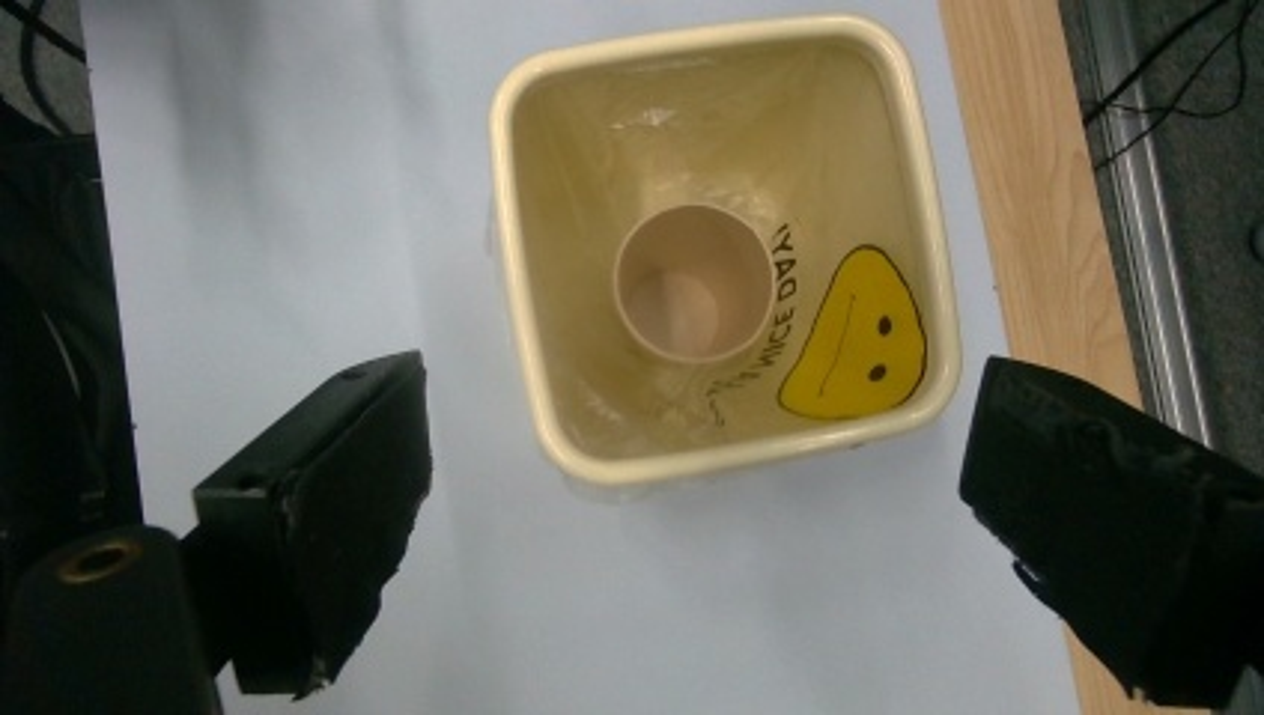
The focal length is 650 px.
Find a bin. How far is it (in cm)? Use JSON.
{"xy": [716, 454], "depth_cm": 22.5}
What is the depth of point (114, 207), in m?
0.353
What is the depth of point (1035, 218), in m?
0.416
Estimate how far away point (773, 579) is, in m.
0.370
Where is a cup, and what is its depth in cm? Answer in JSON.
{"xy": [693, 281], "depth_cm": 36.9}
